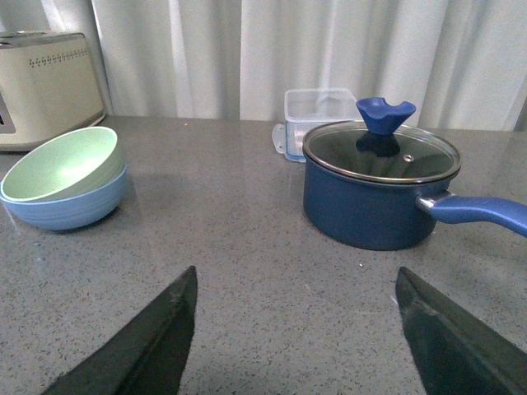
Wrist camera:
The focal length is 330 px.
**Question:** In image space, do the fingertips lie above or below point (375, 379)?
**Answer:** above

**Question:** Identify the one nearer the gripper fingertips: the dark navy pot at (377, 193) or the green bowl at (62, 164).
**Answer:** the dark navy pot

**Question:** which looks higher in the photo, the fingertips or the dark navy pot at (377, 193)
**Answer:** the dark navy pot at (377, 193)

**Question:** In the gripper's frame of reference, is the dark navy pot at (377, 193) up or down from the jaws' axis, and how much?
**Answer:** down: 7.7 cm

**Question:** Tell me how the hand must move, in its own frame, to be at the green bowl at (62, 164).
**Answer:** left: 27.1 cm, down: 10.0 cm, forward: 31.3 cm

